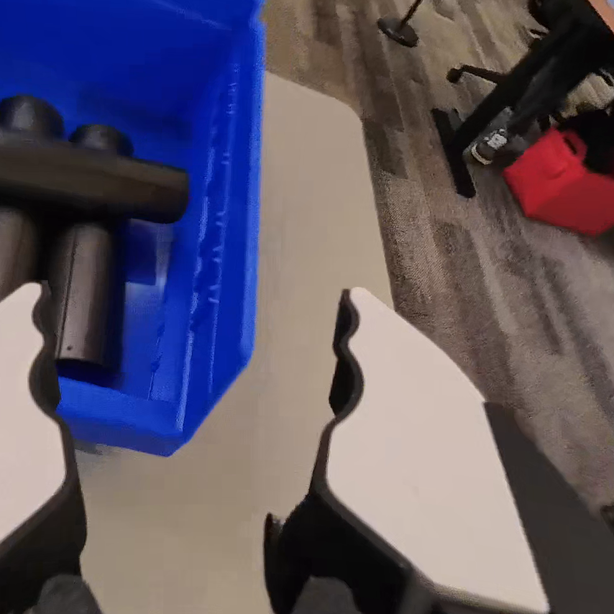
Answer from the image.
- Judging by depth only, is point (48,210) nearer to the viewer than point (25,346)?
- nope
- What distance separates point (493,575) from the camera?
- 6.8 cm
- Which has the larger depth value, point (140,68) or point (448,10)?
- point (448,10)
